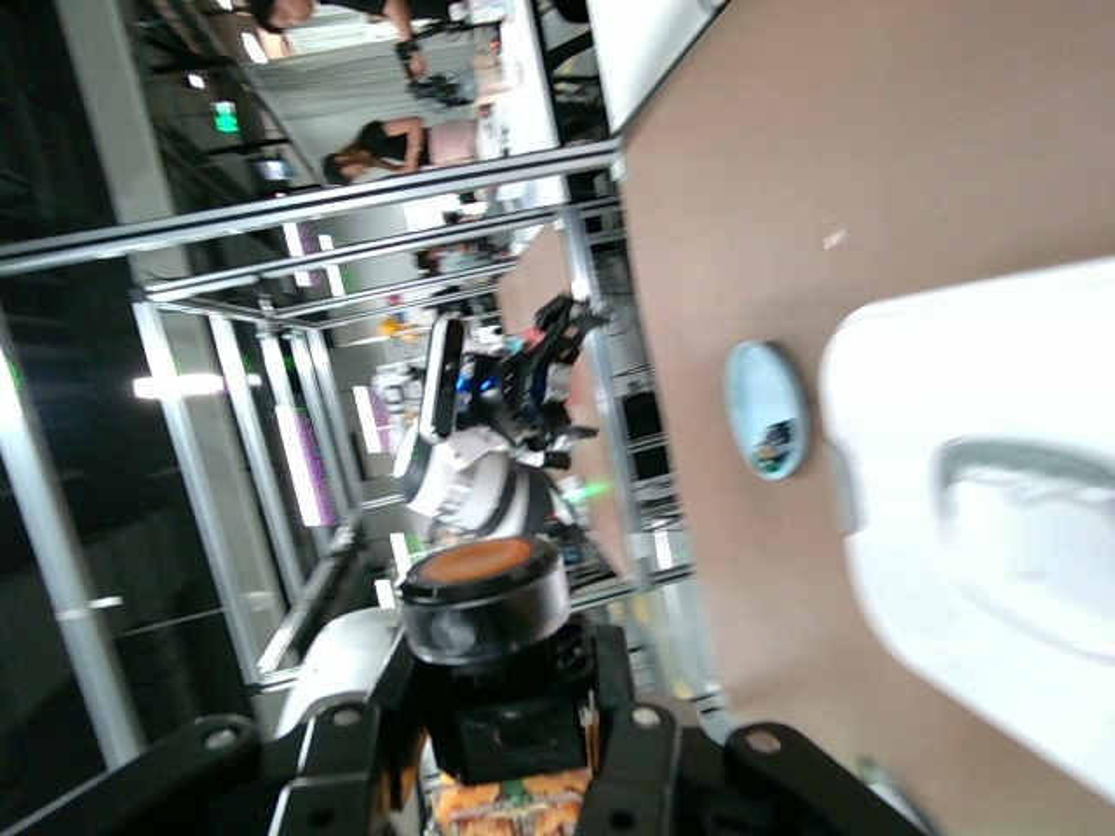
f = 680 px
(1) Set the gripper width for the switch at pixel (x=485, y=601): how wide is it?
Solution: About 1.3 inches, judging by the image.
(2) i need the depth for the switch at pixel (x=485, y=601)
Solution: 5.1 inches.
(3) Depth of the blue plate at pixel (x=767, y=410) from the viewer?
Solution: About 34.8 inches.
